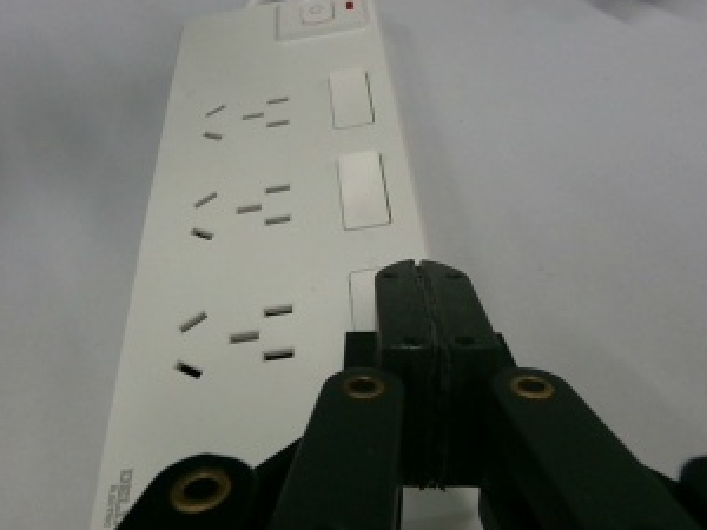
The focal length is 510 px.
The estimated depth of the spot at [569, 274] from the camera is 6.1 in.
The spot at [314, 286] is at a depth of 5.4 in.
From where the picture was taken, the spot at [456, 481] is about 3.0 in away.
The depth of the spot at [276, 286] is 5.5 in.
